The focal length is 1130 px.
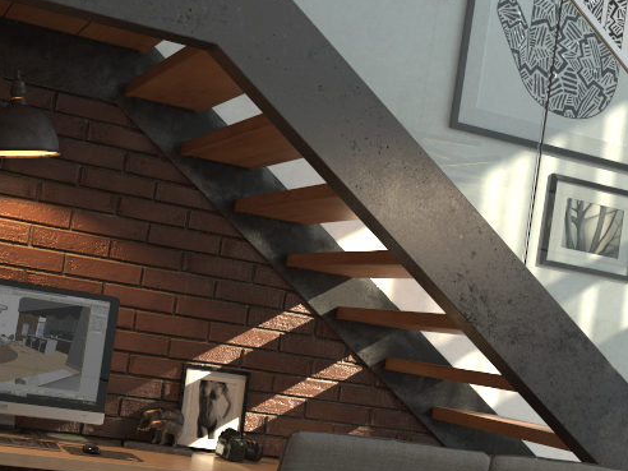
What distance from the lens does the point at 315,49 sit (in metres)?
3.28

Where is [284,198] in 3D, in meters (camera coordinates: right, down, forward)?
(-0.11, -0.13, 3.96)

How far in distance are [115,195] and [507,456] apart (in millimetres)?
1796

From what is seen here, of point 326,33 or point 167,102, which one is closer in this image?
point 326,33

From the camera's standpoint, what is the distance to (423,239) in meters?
3.41

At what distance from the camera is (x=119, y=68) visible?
4.27m

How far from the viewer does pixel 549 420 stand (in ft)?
11.9

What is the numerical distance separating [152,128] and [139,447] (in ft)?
3.93

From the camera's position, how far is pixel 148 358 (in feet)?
14.1

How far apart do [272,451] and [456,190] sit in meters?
1.55

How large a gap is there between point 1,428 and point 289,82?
1.71 m

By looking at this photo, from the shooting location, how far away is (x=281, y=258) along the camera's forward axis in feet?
14.8

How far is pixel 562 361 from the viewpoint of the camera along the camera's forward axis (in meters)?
3.59

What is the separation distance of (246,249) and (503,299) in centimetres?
129

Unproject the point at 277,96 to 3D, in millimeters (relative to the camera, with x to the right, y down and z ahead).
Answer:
(-104, -396, 3234)

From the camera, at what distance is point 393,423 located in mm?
4697

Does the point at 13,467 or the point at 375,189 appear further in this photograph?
the point at 13,467

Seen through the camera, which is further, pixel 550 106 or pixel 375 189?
pixel 550 106

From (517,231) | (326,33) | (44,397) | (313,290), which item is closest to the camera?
(326,33)

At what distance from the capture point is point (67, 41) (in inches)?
165

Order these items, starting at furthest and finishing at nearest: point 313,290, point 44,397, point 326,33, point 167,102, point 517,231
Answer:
1. point 313,290
2. point 167,102
3. point 44,397
4. point 517,231
5. point 326,33

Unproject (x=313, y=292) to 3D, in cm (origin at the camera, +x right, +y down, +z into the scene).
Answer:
(0, 23, 456)

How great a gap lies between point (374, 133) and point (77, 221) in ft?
4.53
